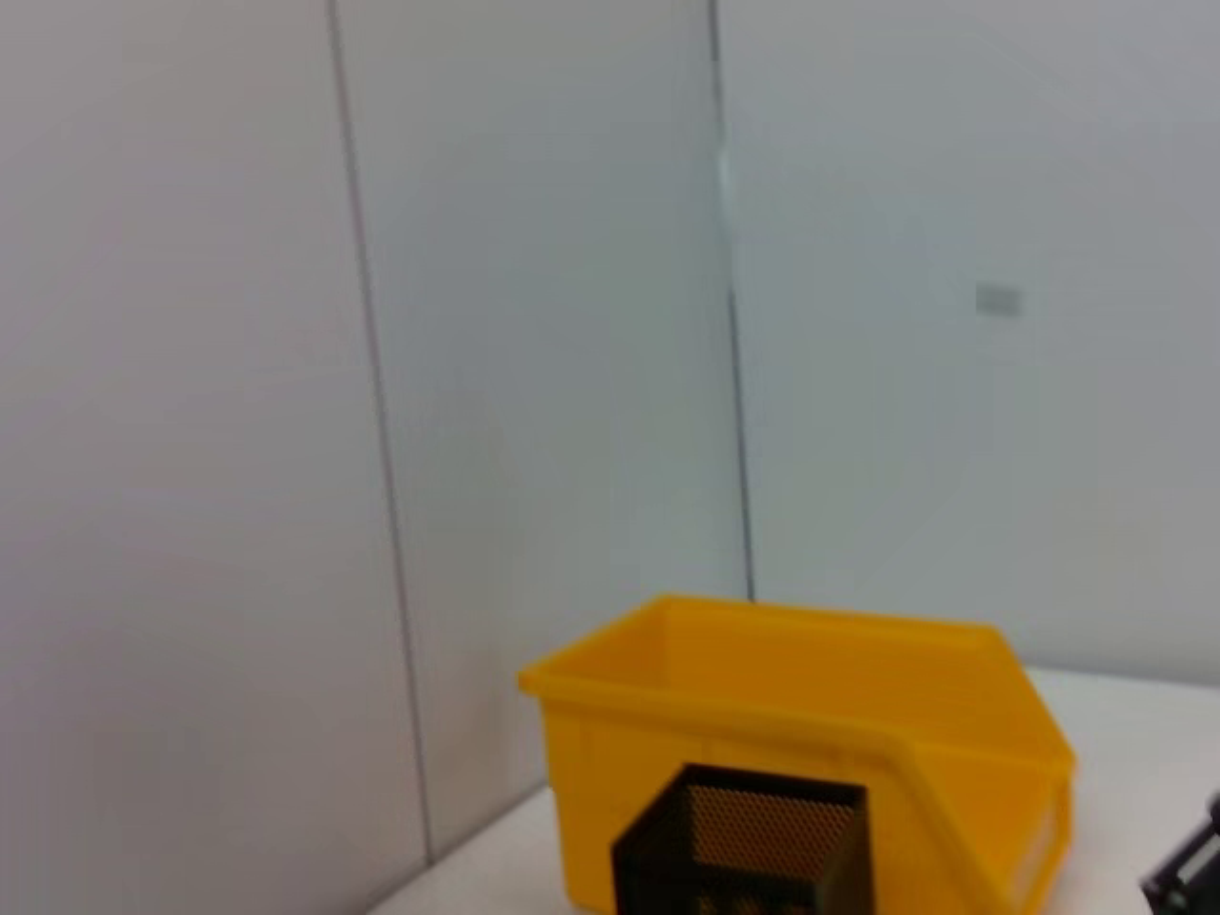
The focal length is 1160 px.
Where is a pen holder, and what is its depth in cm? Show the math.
Location: (742, 849)
Edge pixels: (618, 839), (868, 839)
Size in pixels = 868 - 618 = 250 px
Real size ≈ 8.6 cm
Depth = focal length × real size / size in pixels = 1160 × 8.6 / 250 = 39.9 cm
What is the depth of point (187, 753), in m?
0.494
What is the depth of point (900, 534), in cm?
87.5
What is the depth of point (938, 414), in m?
0.846
